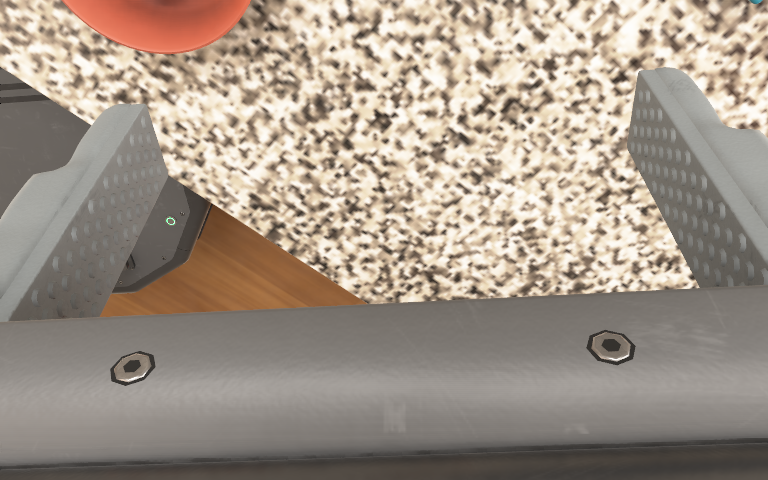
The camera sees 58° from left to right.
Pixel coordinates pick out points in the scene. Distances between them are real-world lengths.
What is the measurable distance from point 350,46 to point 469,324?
0.373 metres

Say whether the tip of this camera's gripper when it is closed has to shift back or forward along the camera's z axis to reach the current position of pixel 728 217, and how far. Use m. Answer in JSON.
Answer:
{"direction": "back", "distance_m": 0.051}

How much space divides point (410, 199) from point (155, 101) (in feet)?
0.599

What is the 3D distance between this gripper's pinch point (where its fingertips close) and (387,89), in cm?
28.8

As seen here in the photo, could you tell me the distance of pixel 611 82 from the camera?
17.13 inches

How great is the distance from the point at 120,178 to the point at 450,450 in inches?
4.04

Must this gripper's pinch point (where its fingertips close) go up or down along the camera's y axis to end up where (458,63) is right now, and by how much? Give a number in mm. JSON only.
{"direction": "up", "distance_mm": 83}

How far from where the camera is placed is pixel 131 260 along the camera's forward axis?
1313 millimetres

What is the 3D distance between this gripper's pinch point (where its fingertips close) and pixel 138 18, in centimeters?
28.3

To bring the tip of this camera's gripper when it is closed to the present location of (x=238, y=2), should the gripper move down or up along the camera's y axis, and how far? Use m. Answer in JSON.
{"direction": "up", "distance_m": 0.100}

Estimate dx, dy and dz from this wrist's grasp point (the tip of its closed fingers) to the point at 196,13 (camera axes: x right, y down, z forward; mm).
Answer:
(-109, -103, 233)

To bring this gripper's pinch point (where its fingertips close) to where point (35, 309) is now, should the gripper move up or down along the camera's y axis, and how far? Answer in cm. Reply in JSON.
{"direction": "down", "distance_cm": 3.8}

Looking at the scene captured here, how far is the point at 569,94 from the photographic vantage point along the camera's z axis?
17.34 inches

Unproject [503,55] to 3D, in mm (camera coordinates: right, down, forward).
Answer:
(74, -114, 426)

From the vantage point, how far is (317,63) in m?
0.432

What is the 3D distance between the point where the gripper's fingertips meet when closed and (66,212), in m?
0.073

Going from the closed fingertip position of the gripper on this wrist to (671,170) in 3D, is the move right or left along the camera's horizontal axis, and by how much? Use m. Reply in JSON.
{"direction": "right", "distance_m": 0.054}

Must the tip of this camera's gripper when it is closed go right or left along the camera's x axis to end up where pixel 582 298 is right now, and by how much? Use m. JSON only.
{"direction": "right", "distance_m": 0.021}

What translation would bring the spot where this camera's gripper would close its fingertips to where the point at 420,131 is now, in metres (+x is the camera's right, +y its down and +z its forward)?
(0.023, -0.045, 0.296)

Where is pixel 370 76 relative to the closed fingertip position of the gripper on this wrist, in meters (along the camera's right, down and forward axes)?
(-0.010, -0.076, 0.274)
